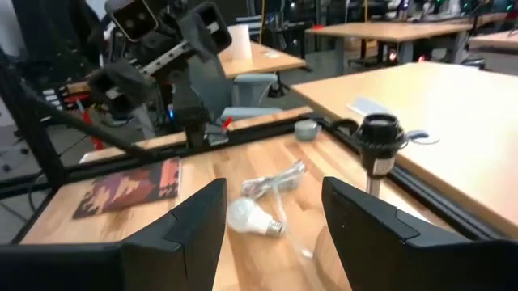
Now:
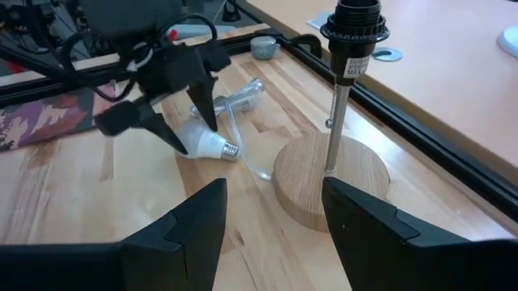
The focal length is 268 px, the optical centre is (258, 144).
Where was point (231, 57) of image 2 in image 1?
[277, 138]
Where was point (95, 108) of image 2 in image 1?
[161, 181]
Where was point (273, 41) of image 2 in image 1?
[314, 124]
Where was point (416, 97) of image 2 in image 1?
[456, 181]
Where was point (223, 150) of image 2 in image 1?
[269, 227]
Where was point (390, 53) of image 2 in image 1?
[428, 136]
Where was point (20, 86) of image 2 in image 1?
[107, 161]
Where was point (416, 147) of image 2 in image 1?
[459, 233]
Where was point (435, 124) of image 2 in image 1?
[480, 210]
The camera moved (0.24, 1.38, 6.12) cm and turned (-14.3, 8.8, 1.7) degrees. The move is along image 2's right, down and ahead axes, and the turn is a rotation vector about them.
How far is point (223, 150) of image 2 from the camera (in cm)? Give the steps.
In image 1: (269, 227)
Lens distortion: small
With the camera's turn undone = (269, 227) rotated by (14.3, -8.8, -1.7) degrees = (229, 158)
Shift in y = 158 - 150 = 8 px, too small to triangulate
Depth ~ 37.3 cm
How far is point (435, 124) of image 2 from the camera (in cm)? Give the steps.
In image 1: (480, 210)
Lens distortion: small
With the camera's turn undone = (480, 210) rotated by (14.3, -8.8, -1.7) degrees = (414, 133)
Shift in x = 414 - 435 = -21 px
Pixels from centre = 414 - 258 = 156 px
Depth = (focal length * move right - pixels from centre * move ahead) / shift = (268 * 0.24 - 156 * 6.12) / (-21) = (64.32 - 954.72) / (-21) = -890.4 / (-21) = 42.4 cm
